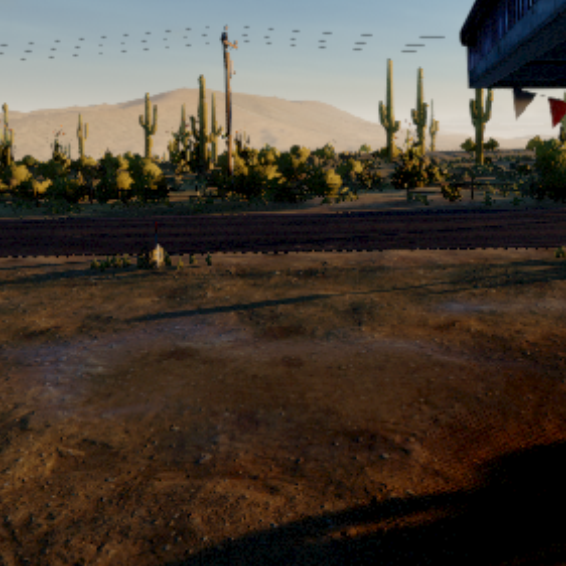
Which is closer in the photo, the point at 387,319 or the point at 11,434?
the point at 11,434

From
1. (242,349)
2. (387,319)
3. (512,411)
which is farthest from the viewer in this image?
(387,319)

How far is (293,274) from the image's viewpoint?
604 inches

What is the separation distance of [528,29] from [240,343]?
801cm

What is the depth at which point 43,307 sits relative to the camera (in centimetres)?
1410

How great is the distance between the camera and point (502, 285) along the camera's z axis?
13.3m

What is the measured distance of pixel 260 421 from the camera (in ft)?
27.0

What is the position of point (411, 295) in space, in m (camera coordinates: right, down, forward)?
(2.65, 0.22, 13.06)

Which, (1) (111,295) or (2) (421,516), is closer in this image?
(2) (421,516)

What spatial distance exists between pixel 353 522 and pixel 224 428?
8.03ft

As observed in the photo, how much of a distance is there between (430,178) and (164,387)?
2810 cm

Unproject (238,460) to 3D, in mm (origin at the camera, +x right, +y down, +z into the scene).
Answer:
(-396, 1795, 7363)

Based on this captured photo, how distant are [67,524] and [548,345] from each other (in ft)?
22.7

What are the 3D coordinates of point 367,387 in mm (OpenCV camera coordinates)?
(1182, 1353, 8915)

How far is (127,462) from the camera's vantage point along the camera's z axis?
758cm

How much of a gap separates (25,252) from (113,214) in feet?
32.2

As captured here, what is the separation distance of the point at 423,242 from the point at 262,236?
527 cm

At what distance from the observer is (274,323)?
11996mm

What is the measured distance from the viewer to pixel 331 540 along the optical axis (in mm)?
5862

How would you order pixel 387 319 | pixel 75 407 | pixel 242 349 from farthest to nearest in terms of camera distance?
pixel 387 319
pixel 242 349
pixel 75 407

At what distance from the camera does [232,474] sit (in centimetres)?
710

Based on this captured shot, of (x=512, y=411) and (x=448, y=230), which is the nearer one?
(x=512, y=411)

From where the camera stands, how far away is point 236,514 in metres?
6.35
